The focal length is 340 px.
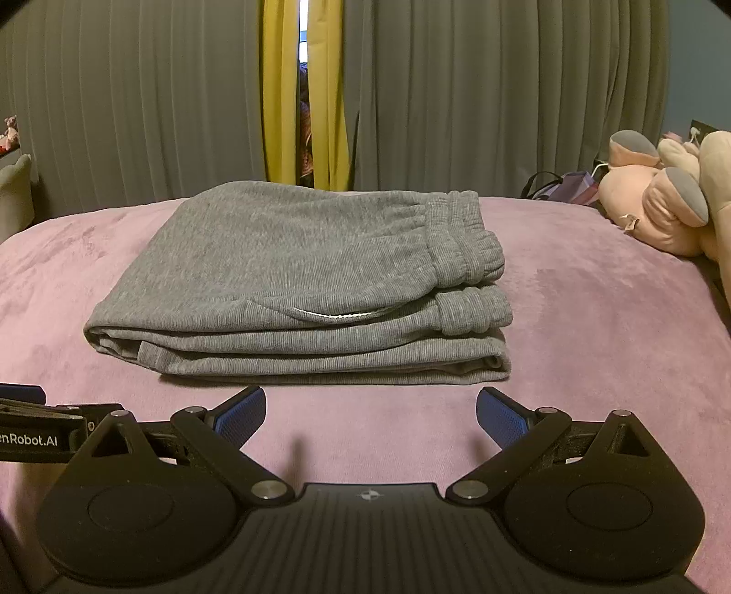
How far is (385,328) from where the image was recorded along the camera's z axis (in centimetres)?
21.5

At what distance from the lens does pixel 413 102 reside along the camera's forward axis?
3.397ft

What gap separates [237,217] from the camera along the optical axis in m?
0.324

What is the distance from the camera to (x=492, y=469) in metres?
0.063

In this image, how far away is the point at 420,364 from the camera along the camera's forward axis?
0.220 meters

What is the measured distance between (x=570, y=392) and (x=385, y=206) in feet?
0.774

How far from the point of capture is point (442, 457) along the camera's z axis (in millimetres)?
186

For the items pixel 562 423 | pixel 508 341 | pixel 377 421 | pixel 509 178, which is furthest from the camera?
pixel 509 178

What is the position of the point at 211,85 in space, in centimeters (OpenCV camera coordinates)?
(-56.9, -77.5, 90.1)

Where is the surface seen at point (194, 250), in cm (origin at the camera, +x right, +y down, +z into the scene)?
(-17.1, -5.5, 28.8)

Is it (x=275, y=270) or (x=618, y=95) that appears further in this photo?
(x=618, y=95)

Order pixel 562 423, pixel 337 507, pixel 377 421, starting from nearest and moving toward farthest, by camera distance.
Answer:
1. pixel 337 507
2. pixel 562 423
3. pixel 377 421

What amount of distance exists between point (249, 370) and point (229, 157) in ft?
3.726

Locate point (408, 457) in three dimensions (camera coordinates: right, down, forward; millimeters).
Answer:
(19, 87, 186)

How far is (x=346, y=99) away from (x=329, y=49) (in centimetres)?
20.1

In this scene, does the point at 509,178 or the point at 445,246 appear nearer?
the point at 445,246

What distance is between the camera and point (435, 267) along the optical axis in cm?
22.1

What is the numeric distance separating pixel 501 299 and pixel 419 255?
6.6cm

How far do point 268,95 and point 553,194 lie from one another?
991 millimetres

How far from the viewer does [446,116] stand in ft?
3.485

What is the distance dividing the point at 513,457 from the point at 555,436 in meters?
0.015

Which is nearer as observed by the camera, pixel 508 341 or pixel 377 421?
pixel 377 421

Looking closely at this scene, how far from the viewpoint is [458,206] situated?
0.289 meters
